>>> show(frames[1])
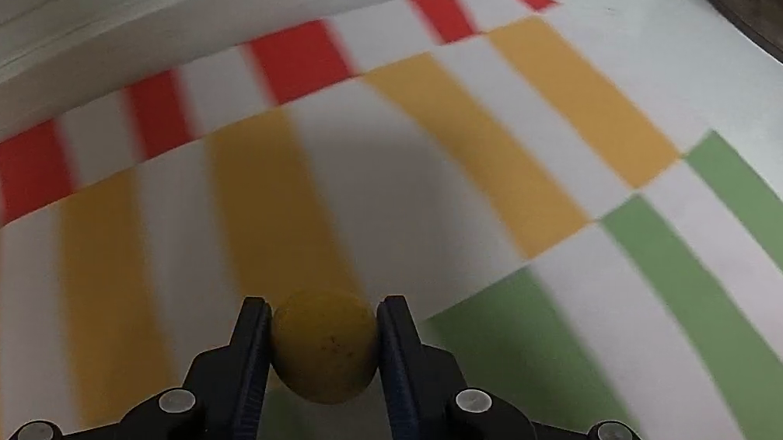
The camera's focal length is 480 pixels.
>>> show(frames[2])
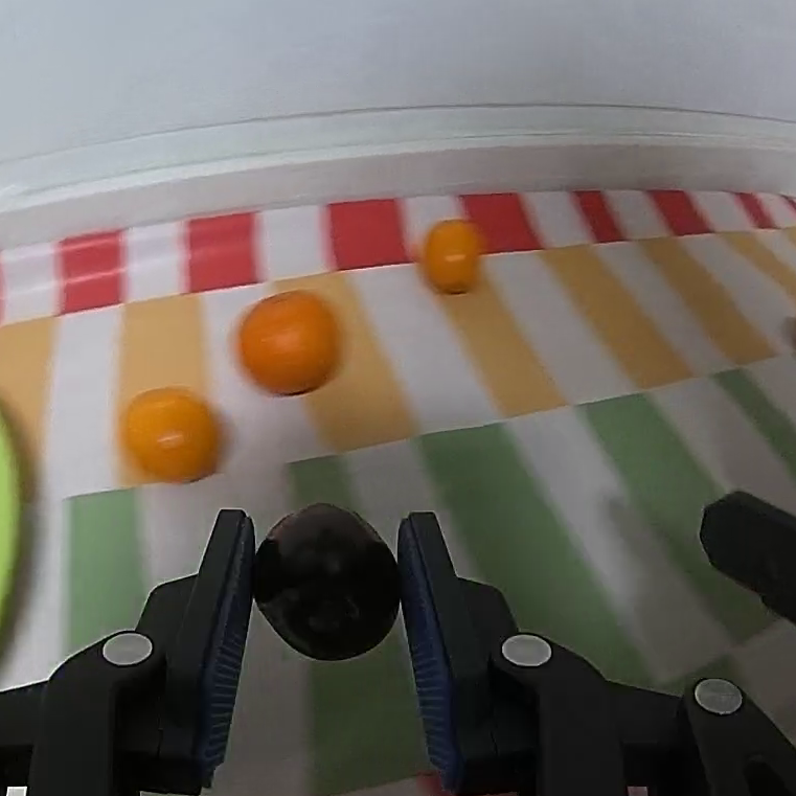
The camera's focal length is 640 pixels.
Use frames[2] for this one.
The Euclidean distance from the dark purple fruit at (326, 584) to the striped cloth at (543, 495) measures 12.9 cm.
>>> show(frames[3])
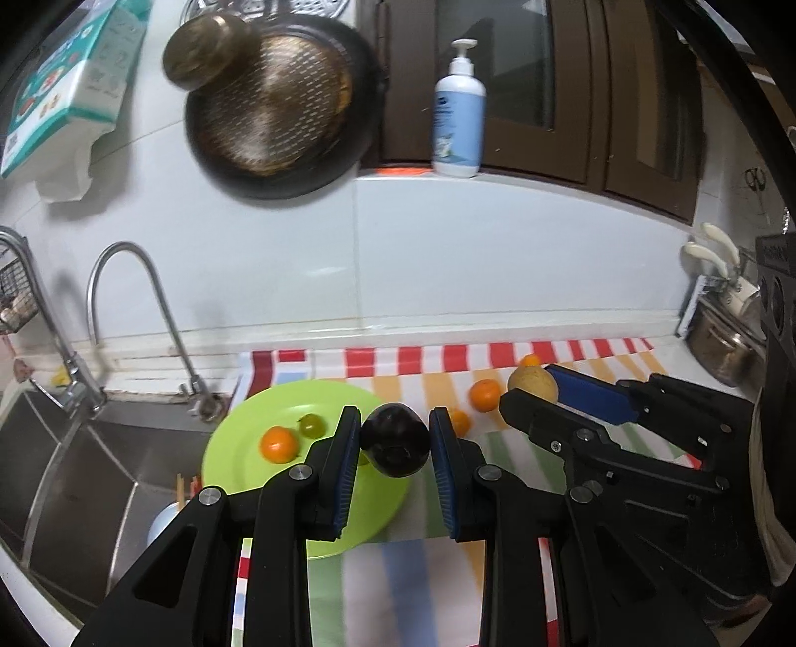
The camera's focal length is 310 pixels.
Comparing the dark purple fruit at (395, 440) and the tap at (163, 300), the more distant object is the tap.
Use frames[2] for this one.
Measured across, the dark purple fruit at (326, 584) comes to 2.6 cm.
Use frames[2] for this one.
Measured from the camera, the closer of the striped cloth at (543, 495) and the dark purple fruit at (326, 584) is the dark purple fruit.
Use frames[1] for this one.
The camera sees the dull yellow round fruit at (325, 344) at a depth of 10.4 cm.
